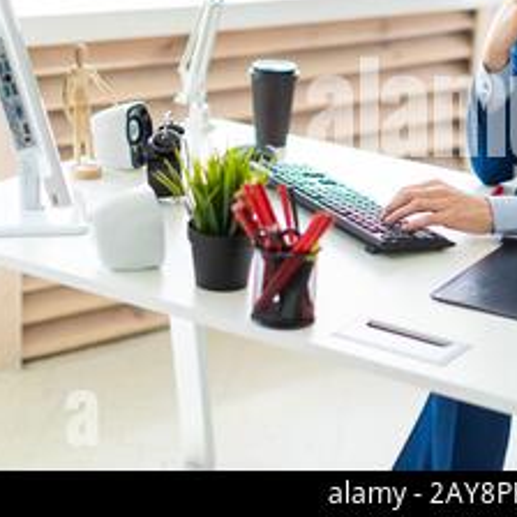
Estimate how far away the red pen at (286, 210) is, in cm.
198.0
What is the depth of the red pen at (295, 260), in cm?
185.5
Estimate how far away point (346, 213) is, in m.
2.25
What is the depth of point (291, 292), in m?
1.86
